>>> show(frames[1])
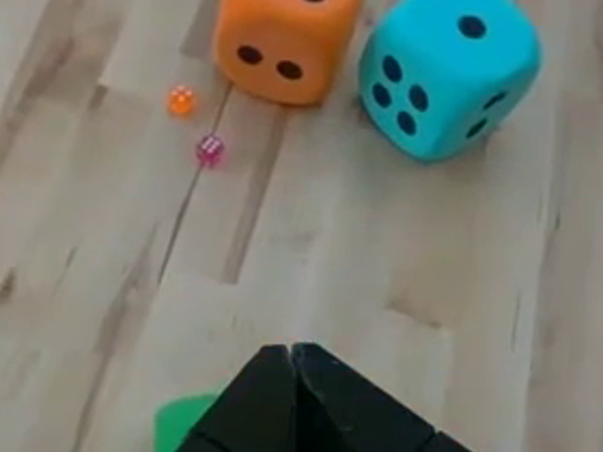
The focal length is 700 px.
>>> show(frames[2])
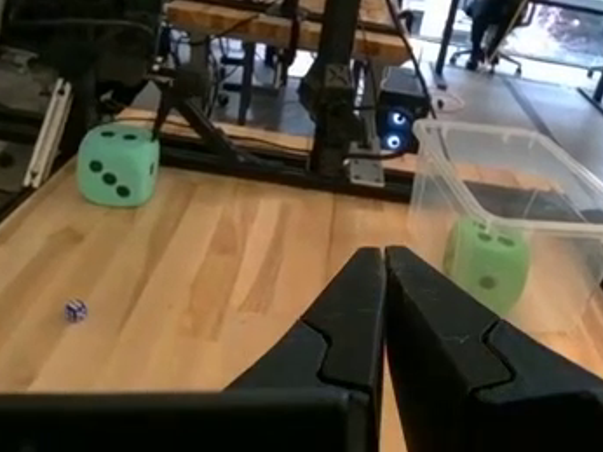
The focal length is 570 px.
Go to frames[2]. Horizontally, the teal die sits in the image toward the left.
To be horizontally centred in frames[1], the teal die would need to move left.
